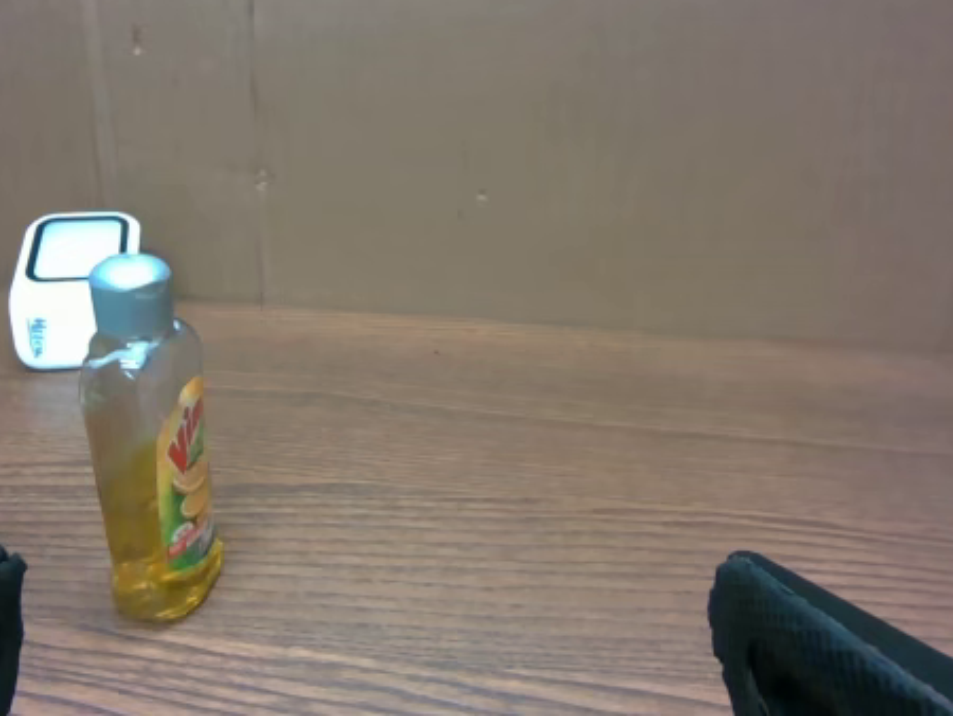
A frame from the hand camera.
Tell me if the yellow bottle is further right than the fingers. no
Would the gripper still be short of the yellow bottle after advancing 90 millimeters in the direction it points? yes
